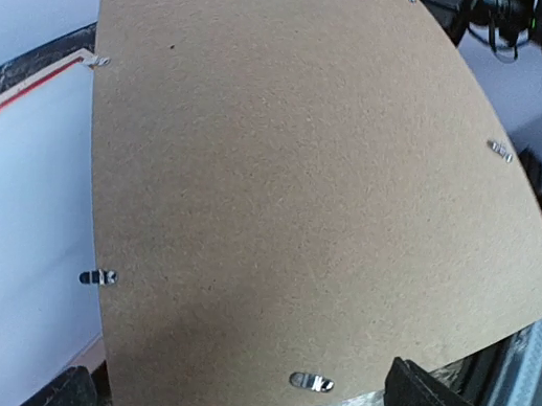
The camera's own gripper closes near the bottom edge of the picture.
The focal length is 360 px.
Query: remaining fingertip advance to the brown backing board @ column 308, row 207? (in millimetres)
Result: 111
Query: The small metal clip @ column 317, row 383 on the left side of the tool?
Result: No.
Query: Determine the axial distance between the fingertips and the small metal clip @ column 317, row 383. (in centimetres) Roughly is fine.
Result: 4
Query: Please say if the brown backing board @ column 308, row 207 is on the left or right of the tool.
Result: right
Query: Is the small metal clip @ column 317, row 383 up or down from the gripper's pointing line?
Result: down
